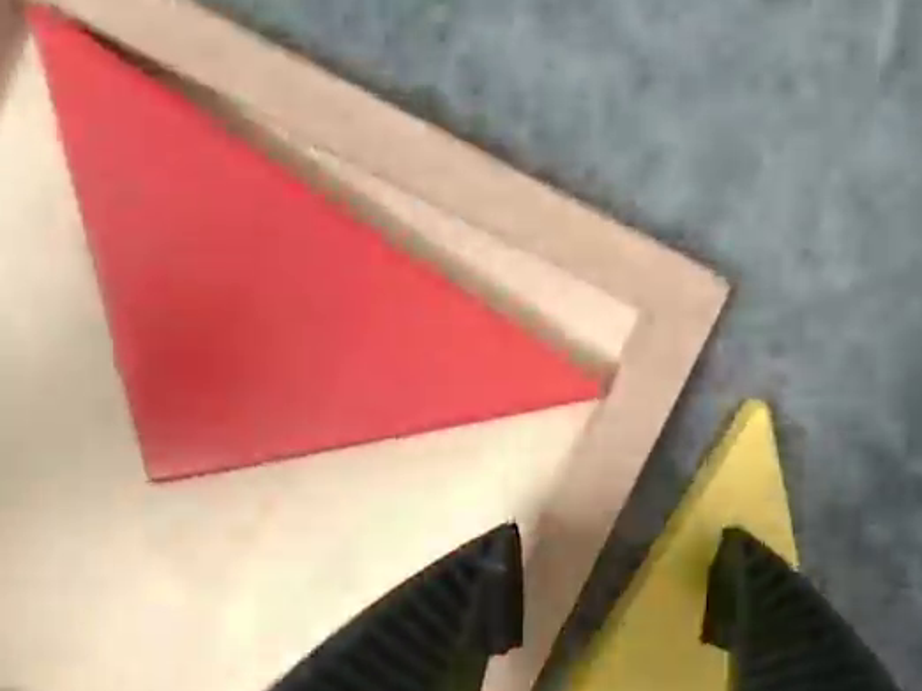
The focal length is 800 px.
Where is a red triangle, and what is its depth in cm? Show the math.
Position in the image: (302, 334)
Edges: (143, 459), (321, 195)
Apparent size = √((321 − 143)² + (459 − 195)²) = 318 px
Actual size ≈ 4.7 cm
Depth = focal length × actual size ÷ apparent size = 800 × 4.7 ÷ 318 = 11.8 cm
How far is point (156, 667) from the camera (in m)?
0.134
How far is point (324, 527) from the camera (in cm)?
13.0
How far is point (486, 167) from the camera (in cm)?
11.7
